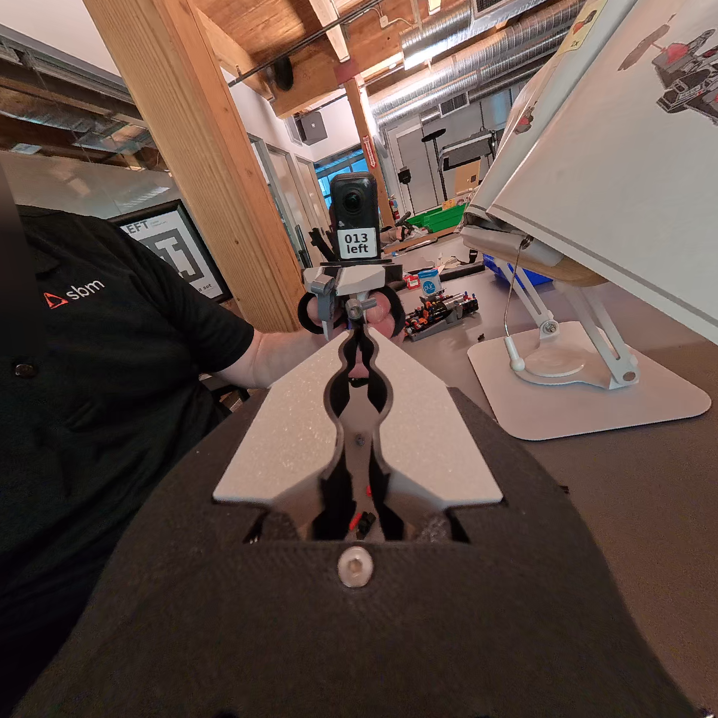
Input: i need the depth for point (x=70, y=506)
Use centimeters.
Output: The z-distance from the camera to point (x=70, y=506) is 25.4 centimeters.
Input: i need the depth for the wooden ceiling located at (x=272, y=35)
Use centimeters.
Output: The z-distance from the camera to the wooden ceiling located at (x=272, y=35) is 380.0 centimeters.
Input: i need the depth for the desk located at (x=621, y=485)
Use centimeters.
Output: The z-distance from the camera to the desk located at (x=621, y=485) is 22.0 centimeters.
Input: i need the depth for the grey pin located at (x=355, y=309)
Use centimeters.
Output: The z-distance from the camera to the grey pin located at (x=355, y=309) is 17.2 centimeters.
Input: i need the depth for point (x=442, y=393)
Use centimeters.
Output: The z-distance from the camera to point (x=442, y=393) is 9.3 centimeters.
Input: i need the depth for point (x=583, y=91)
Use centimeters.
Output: The z-distance from the camera to point (x=583, y=91) is 20.6 centimeters.
